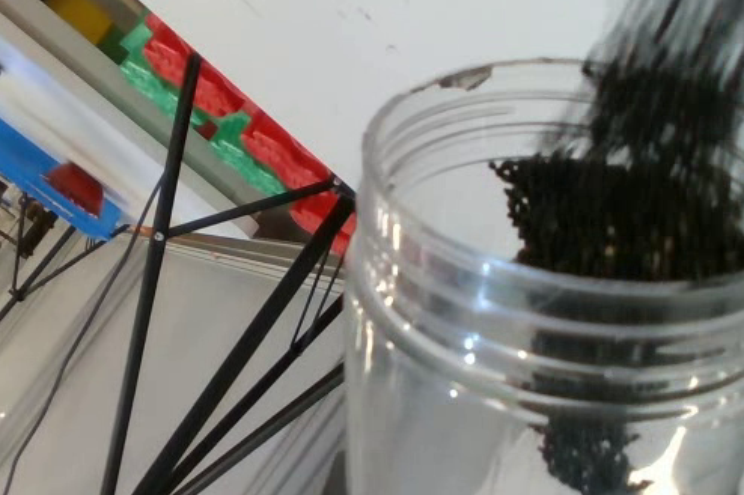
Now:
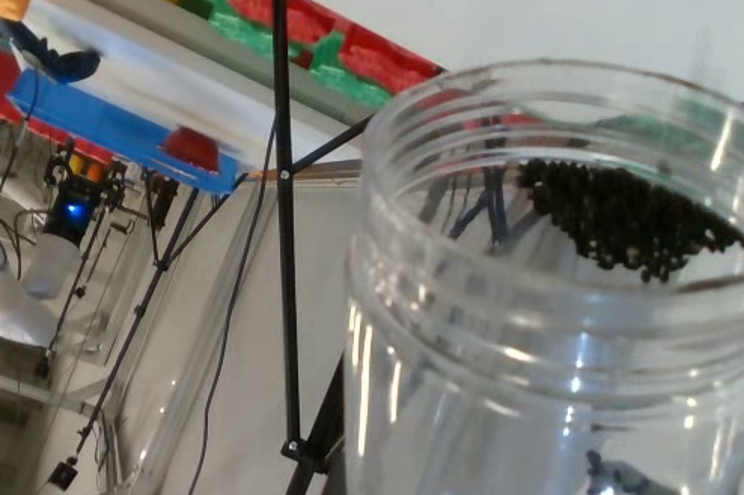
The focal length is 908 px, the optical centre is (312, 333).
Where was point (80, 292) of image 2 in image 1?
out of view
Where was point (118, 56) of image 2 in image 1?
[19, 75]
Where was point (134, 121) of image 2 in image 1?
[23, 144]
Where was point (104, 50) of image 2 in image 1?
[6, 65]
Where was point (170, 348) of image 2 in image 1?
[7, 380]
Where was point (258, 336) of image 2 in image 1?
[101, 388]
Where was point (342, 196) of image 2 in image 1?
[219, 269]
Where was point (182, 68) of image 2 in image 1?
[83, 105]
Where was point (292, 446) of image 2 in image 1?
out of view
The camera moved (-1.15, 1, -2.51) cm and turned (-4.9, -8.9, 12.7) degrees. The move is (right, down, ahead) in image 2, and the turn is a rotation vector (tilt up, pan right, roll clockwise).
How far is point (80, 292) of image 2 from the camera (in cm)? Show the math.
Same point in image 1: out of view, so can't triangulate
Depth by eye ≈ 491.9 cm
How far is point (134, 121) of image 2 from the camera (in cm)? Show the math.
Same point in image 1: (23, 144)
Lens distortion: small
With the camera's turn undone = (23, 144) rotated by (4.9, 8.9, -12.7) degrees = (126, 123)
Shift in x = 126 − 134 = -8 px, too small to triangulate
Depth by eye ≈ 198.6 cm
